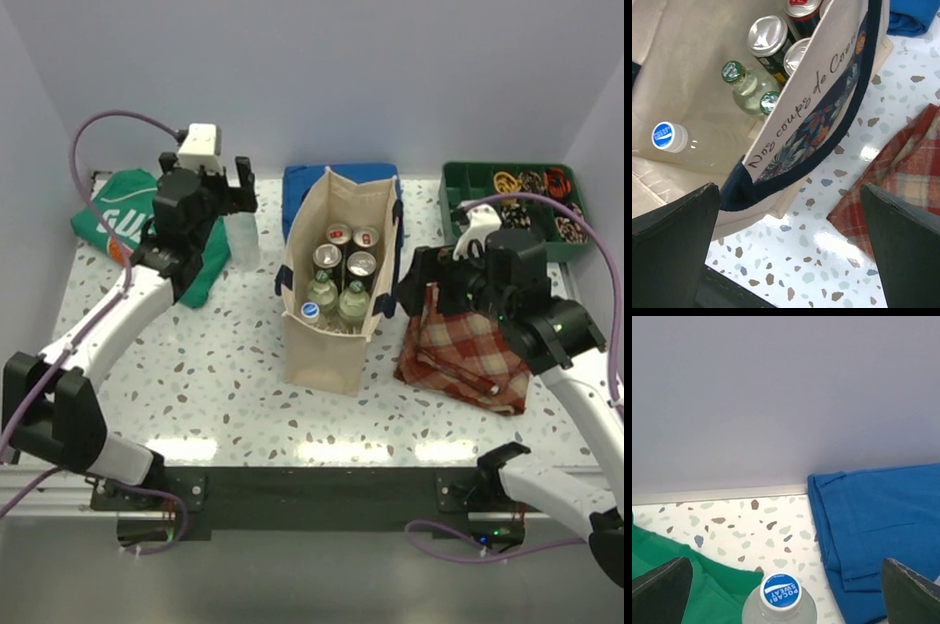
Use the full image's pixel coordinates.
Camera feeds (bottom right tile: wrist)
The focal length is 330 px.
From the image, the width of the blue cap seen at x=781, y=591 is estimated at 3 centimeters.
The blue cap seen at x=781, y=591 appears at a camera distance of 22 centimeters.
